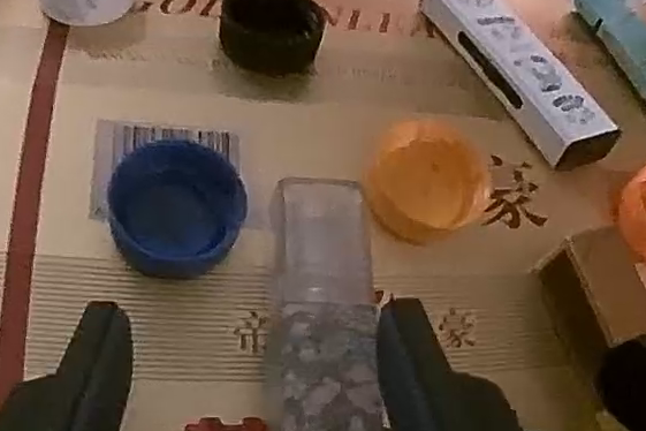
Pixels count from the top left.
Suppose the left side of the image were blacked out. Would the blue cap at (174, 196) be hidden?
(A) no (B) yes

(B)

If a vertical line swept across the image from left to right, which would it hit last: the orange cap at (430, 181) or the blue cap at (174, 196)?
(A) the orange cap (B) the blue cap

(A)

